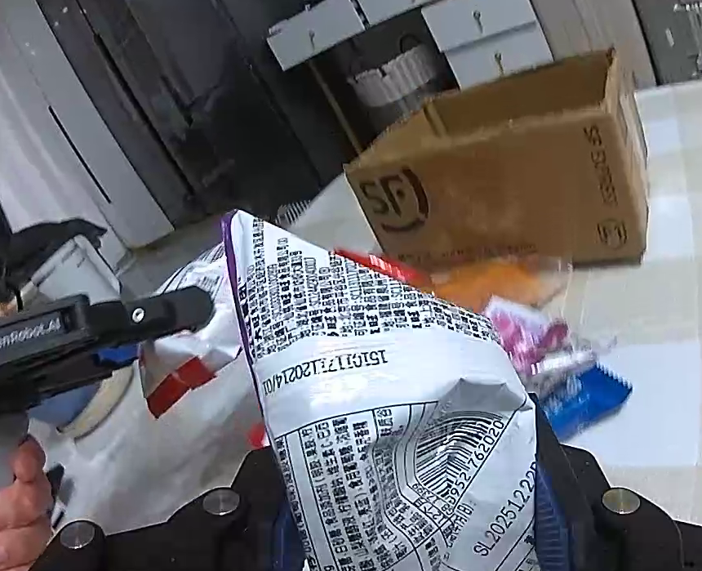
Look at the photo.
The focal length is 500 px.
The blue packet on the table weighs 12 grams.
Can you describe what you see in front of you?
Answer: A white printed packet fills the middle of my view, close to my gripper, with several colourful packages lying behind it on a light tablecloth. An open brown carton stands at the back of the table. Beyond it are white drawers and a dark cabinet, and a hand and another black device are at the left.
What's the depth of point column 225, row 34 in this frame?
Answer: 226.9 cm.
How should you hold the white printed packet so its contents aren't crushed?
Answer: Gently, with a light, even grip.
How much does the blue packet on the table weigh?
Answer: The blue packet weighs 12 grams.
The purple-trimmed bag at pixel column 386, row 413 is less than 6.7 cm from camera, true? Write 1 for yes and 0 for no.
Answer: 0
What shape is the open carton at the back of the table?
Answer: It is a rectangular box with an open top.
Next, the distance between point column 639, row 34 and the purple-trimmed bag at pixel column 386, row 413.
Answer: 197.5 cm.
